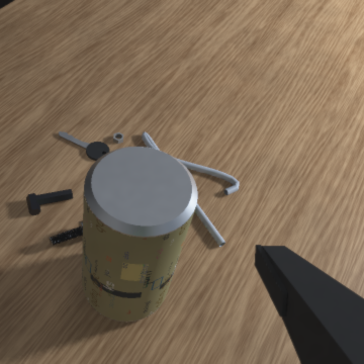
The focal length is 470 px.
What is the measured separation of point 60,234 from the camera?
36.7 cm

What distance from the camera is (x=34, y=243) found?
1.211 ft

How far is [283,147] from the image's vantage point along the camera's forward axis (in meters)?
0.49

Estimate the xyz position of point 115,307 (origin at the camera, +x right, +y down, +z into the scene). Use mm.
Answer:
(-45, 86, 322)

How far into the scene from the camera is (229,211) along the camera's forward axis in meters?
0.42

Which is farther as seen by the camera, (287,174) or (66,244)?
(287,174)

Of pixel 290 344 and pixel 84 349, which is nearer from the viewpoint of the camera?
pixel 84 349

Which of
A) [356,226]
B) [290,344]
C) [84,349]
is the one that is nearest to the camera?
[84,349]

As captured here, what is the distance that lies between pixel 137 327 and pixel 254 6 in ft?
1.58

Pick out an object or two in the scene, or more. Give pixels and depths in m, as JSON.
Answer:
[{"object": "nut", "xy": [119, 140], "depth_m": 0.449}, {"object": "hex key", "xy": [46, 199], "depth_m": 0.389}, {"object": "can", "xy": [133, 230], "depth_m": 0.251}, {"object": "bolt", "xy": [67, 234], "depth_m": 0.368}]

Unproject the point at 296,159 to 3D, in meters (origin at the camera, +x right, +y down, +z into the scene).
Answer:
(0.112, -0.022, 0.481)

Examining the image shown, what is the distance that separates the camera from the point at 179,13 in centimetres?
61.6

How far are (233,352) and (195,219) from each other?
115mm

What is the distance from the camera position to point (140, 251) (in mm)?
264

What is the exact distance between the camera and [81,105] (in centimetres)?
47.8

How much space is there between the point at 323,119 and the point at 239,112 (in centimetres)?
9.2

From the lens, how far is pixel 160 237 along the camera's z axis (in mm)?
258

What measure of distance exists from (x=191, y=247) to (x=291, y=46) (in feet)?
1.09
